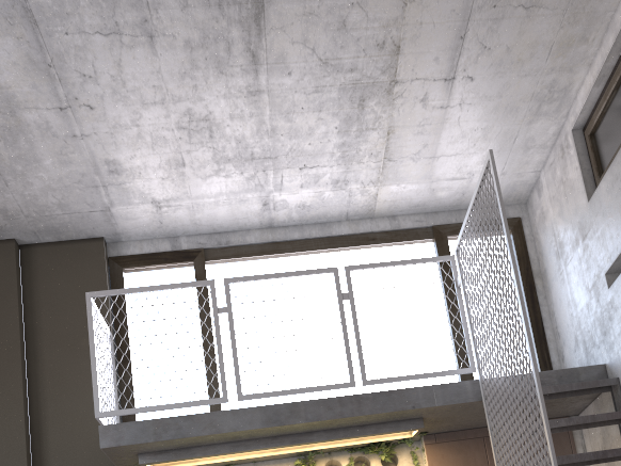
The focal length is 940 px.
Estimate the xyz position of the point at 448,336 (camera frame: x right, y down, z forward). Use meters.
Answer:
(1.16, 0.86, 7.86)

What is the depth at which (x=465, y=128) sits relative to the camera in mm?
7217

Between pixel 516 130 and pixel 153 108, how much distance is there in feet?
8.89

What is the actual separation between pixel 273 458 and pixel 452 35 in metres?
3.40

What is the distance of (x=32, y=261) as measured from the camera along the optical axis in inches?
313

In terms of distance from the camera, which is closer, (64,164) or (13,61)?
(13,61)

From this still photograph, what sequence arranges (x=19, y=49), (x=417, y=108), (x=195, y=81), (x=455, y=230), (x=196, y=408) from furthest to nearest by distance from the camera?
(x=455, y=230) → (x=196, y=408) → (x=417, y=108) → (x=195, y=81) → (x=19, y=49)

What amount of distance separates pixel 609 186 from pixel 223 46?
106 inches

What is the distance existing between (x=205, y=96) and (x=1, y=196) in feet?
6.22

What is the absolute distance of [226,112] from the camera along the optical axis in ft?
22.0

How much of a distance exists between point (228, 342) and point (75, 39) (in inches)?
112

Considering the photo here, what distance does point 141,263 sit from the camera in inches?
318

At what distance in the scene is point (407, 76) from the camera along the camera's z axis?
6.56 meters

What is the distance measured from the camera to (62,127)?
666 centimetres

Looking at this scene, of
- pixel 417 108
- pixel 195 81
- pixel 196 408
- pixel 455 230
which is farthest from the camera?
pixel 455 230

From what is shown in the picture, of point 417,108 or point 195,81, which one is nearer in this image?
point 195,81

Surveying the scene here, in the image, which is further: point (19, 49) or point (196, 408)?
point (196, 408)

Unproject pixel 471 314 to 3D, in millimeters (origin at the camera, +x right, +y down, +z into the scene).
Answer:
(1142, 566, 6637)

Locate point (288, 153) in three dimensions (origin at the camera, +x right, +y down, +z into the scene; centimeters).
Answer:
(-15, -58, 725)

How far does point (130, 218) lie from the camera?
7843 mm

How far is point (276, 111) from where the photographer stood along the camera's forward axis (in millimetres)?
6760

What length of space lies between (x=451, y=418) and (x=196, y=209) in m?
2.67

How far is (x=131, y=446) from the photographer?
643 cm
